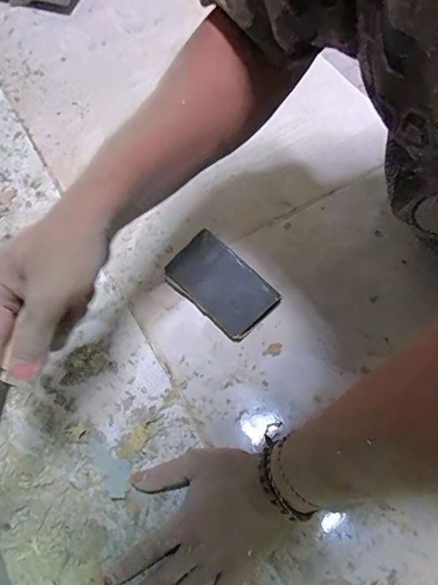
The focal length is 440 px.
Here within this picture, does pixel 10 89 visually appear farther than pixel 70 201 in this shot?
Yes

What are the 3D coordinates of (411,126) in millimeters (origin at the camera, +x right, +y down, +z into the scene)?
(115, -97, 273)

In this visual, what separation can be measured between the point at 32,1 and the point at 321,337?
718 mm

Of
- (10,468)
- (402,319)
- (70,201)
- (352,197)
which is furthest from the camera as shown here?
(352,197)

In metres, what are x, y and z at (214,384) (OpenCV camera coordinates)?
(-0.004, 0.091, 0.419)

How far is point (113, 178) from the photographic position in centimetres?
30.2

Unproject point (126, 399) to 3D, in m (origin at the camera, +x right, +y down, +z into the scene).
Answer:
(-0.090, 0.106, 0.416)

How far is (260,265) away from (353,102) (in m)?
0.259

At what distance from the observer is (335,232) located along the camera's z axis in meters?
0.498

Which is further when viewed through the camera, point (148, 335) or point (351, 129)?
point (351, 129)

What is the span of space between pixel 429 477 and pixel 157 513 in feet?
0.781

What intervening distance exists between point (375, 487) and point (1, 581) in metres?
0.308

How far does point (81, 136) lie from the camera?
0.590 meters

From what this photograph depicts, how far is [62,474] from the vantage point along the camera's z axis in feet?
1.248

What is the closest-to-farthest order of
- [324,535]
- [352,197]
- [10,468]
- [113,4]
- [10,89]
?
[324,535], [10,468], [352,197], [10,89], [113,4]

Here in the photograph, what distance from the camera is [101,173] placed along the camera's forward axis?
30.1cm

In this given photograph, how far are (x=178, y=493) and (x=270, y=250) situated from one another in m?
0.269

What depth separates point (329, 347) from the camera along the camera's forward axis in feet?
1.415

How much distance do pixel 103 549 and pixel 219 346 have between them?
209mm

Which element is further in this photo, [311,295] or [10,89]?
[10,89]

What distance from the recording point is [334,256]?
19.14 inches

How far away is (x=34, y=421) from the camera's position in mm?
404

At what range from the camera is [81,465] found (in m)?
0.384
